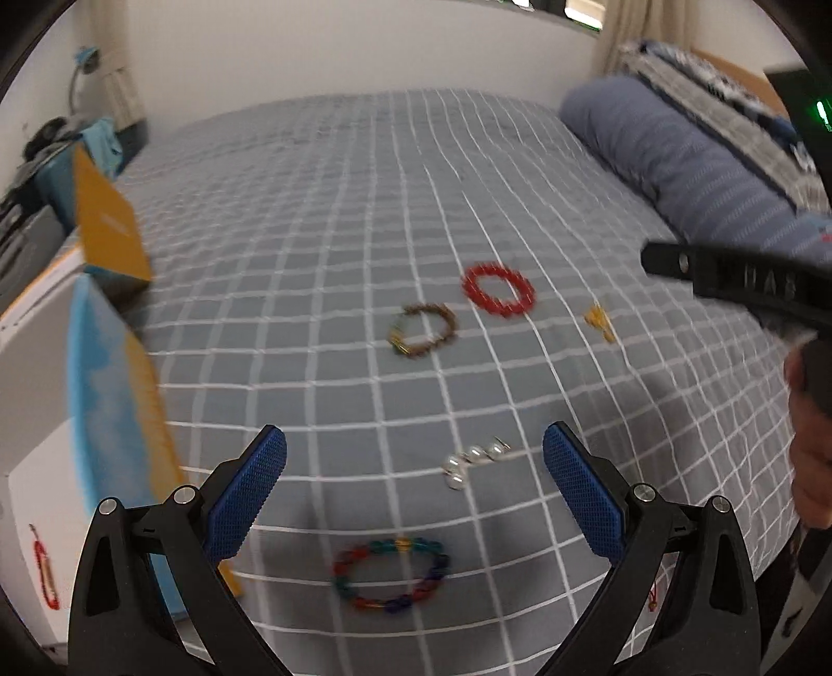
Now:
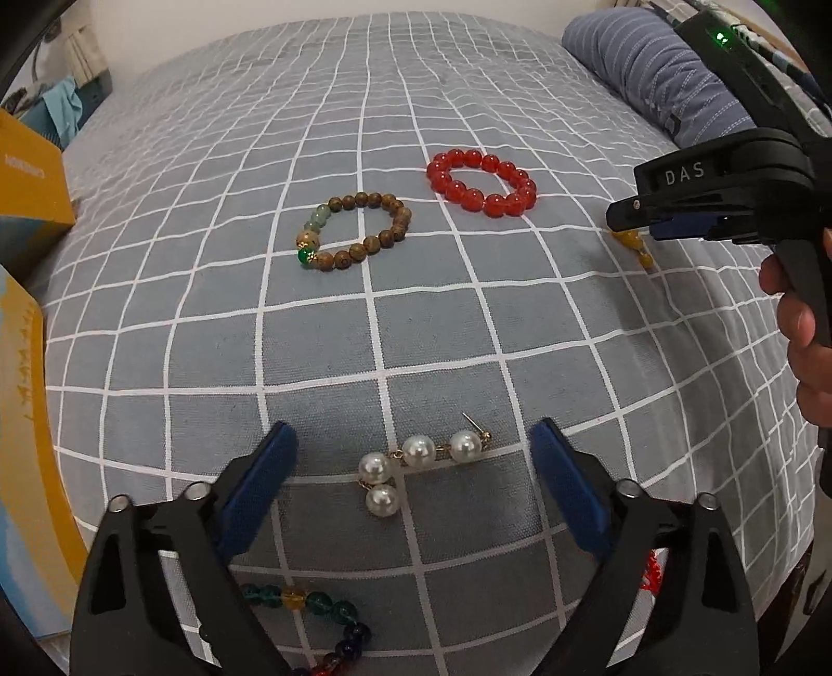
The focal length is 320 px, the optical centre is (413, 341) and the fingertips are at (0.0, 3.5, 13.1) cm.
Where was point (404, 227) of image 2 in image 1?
[453, 328]
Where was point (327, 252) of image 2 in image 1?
[409, 345]
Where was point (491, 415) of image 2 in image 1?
[508, 435]
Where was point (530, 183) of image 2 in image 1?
[531, 289]
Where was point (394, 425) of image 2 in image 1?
[460, 441]
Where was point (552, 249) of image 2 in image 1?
[544, 340]
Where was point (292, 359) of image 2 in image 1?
[399, 408]
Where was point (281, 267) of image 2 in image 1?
[382, 353]
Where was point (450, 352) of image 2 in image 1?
[485, 403]
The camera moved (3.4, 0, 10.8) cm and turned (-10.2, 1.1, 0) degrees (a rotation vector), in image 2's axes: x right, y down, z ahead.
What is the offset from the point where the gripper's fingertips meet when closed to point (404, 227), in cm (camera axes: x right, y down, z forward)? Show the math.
Same point in image 1: (453, 328)
Lens distortion: small
With the camera's turn undone = (453, 328) rotated by (10.2, -1.1, 0) degrees = (448, 270)
Disparity in x = 448 − 404 = 44 px
Pixels from centre = 448 − 413 = 35 px
Depth = (focal length × move right − pixels from centre × move ahead) ÷ disparity = (320 × 3.4 − 35 × 10.8) ÷ 44 = (1088 − 378) ÷ 44 = 710 ÷ 44 = 16.1 cm
Right of the camera ≈ -0.5 cm
Down from the camera ≈ -6.0 cm
Offset = (right, down, depth) − fingertips = (-0.5, -6.0, 16.1) − (0.0, 3.5, 13.1) = (-0.5, -9.5, 3.0) cm
If I closed now, would that point be between the fingertips? no
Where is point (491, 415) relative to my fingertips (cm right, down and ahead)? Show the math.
Same point in image 1: (508, 435)
Lens distortion: too large to triangulate
Depth by eye ≈ 11.8 cm
Right of the camera = (x − centre x) × depth ÷ focal length = (491 − 413) × 11.8 ÷ 320 = 2.9 cm
Down from the camera = (y − centre y) × depth ÷ focal length = (415 − 341) × 11.8 ÷ 320 = 2.7 cm
Offset = (right, down, depth) − fingertips = (2.9, 2.7, 11.8) − (0.0, 3.5, 13.1) = (2.9, -0.8, -1.3) cm
If I closed now, would that point be between the fingertips? maybe
